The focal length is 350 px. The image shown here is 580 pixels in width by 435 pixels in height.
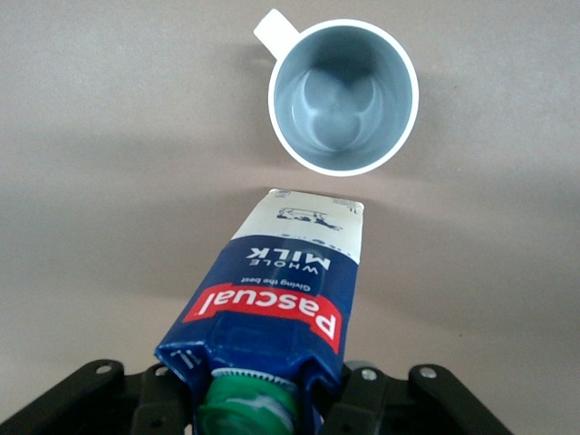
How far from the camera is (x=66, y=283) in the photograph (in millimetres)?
355

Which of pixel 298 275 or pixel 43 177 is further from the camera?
pixel 43 177

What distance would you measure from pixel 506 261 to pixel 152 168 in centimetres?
32.0

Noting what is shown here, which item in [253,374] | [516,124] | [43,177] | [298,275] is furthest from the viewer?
[43,177]

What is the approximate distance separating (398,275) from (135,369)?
0.963ft

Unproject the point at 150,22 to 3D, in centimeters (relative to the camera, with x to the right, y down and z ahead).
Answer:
(-11.3, -15.8, 27.7)

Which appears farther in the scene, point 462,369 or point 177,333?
point 462,369

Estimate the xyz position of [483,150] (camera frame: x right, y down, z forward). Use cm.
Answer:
(15.3, -5.6, 27.9)

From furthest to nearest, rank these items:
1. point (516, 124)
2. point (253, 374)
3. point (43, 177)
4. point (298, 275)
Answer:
point (43, 177) → point (516, 124) → point (298, 275) → point (253, 374)

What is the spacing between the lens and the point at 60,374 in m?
0.389

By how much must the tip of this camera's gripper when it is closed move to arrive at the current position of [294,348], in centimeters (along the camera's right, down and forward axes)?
(1.1, -2.6, -6.3)

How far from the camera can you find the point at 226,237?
1.058 feet

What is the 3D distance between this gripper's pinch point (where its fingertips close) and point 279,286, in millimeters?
56

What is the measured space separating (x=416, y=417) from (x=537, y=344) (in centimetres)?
30.2

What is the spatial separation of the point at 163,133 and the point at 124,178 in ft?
0.188

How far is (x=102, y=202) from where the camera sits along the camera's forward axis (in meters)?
0.325

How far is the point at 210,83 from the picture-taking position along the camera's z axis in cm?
28.6

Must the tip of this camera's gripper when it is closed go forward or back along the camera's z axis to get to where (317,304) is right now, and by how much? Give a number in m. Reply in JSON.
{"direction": "back", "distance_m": 0.044}

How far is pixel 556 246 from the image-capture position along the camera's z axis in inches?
11.61

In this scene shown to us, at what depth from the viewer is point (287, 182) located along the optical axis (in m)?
0.303

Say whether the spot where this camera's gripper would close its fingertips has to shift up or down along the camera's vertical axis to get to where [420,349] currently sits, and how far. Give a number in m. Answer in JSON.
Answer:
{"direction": "down", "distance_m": 0.060}

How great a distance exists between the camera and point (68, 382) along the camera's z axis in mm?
100

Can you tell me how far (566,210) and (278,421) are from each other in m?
0.303

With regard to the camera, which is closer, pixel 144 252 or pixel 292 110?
pixel 292 110

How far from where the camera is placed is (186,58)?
0.925ft

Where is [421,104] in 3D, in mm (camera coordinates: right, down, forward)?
(101, -92, 274)

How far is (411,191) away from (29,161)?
345 mm
